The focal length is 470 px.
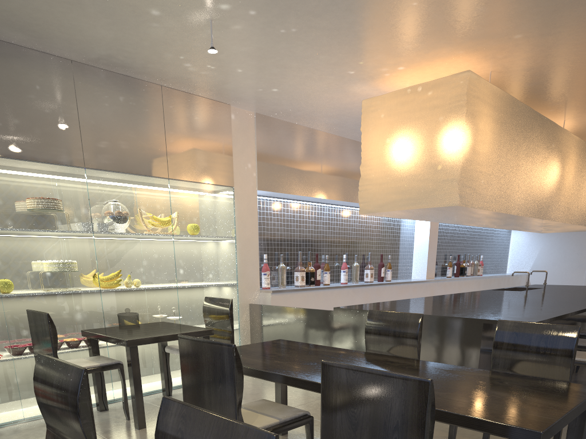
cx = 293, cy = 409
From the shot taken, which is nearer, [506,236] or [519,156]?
[519,156]

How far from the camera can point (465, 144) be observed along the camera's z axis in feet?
5.37

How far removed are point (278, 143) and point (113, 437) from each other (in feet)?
5.51

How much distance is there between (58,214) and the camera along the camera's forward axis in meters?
1.68

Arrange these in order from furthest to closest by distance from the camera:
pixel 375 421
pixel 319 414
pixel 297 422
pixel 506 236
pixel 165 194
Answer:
1. pixel 506 236
2. pixel 165 194
3. pixel 319 414
4. pixel 297 422
5. pixel 375 421

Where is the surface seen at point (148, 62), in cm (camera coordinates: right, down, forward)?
(-50, -120, 164)

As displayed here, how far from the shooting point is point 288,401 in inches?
77.9

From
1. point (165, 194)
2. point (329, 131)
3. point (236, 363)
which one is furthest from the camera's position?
point (329, 131)

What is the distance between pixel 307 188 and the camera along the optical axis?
2.52m

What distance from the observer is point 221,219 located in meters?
2.17

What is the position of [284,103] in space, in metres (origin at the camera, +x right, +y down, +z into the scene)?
(-0.04, -1.35, 2.08)

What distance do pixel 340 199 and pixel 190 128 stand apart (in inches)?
40.9

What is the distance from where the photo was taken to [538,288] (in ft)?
10.8

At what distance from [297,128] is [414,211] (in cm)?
74

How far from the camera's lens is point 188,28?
1.40 m

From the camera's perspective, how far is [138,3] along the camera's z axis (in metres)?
1.26

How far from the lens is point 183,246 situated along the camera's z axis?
2.06 meters

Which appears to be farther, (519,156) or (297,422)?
(519,156)

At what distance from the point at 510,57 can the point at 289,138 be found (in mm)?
1083

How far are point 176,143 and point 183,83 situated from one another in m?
0.21

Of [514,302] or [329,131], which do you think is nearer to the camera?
[514,302]

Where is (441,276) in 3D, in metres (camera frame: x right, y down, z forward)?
(1.27, -1.13, 4.02)

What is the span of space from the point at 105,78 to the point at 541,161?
6.12 ft
